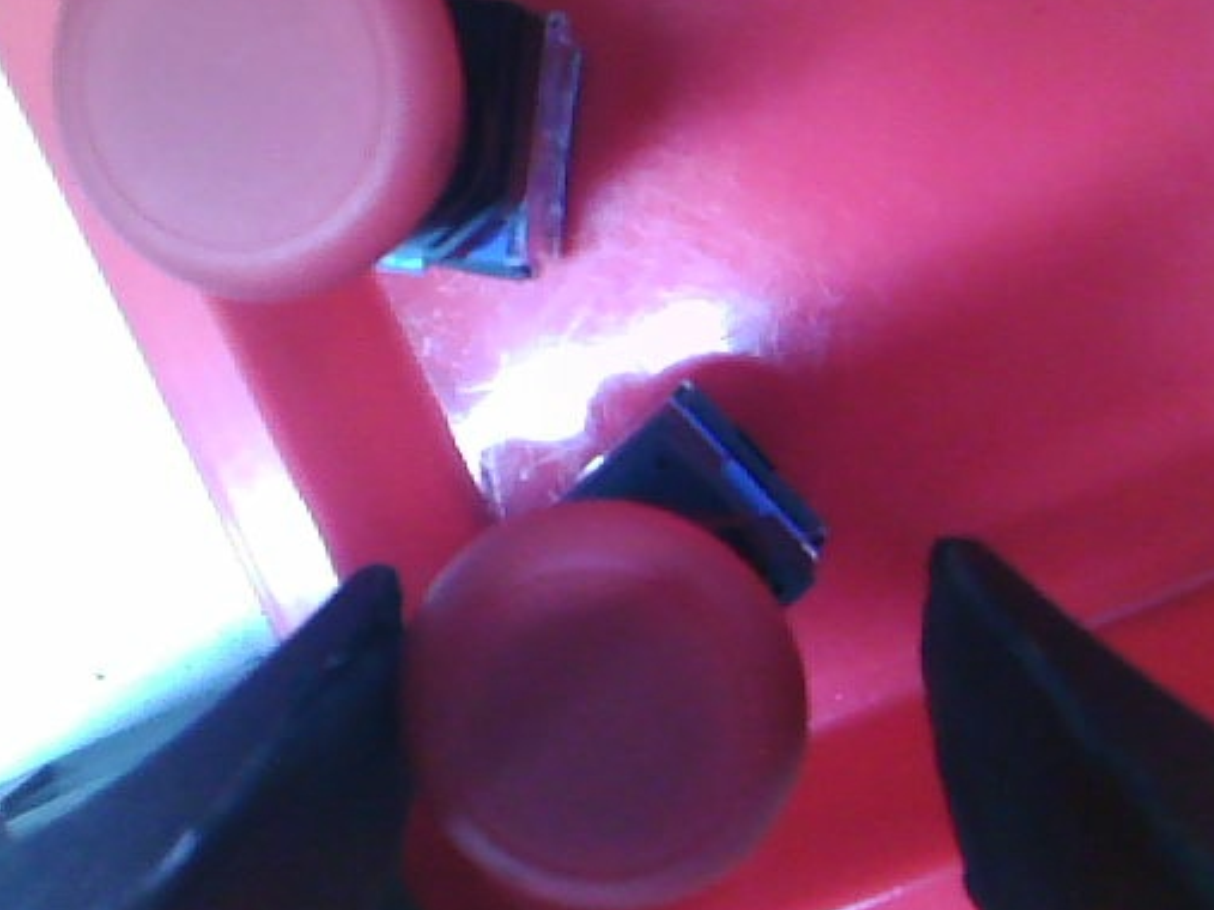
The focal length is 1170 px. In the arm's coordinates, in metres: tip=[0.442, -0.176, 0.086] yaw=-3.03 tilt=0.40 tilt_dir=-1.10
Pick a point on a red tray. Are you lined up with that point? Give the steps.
Red tray: at (1006, 128)
Going straight down, the gripper lands at: (677, 647)
Offset right in the image ≈ 0.042 m
Offset up in the image ≈ 0.060 m
Image right, in the arm's axes = (cos(yaw), sin(yaw)) = (cos(-3.03), sin(-3.03)) = (-0.994, -0.111)
Image up, in the arm's axes = (-sin(yaw), cos(yaw)) = (0.111, -0.994)
Move = offset right * image right + offset up * image up = 0.042 * (-0.994, -0.111) + 0.060 * (0.111, -0.994) = (-0.035, -0.064) m
New position = tip + move = (0.442, -0.176) + (-0.035, -0.064) = (0.407, -0.240) m
Distance to move = sqrt((-0.035)^2 + (-0.064)^2) = 0.073 m
Lined up (within 0.02 m)? 0.073 >= 0.02, so no
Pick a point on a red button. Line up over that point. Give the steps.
Red button: at (262, 65)
Going straight down, the gripper lands at: (677, 647)
Offset right in the image ≈ -0.033 m
Offset up in the image ≈ 0.056 m
Image right, in the arm's axes = (cos(yaw), sin(yaw)) = (cos(-3.03), sin(-3.03)) = (-0.994, -0.111)
Image up, in the arm's axes = (-sin(yaw), cos(yaw)) = (0.111, -0.994)
Move = offset right * image right + offset up * image up = -0.033 * (-0.994, -0.111) + 0.056 * (0.111, -0.994) = (0.039, -0.052) m
New position = tip + move = (0.442, -0.176) + (0.039, -0.052) = (0.481, -0.228) m
Distance to move = sqrt(0.039^2 + (-0.052)^2) = 0.065 m
Lined up before the move (within 0.02 m)? 0.065 >= 0.02, so no
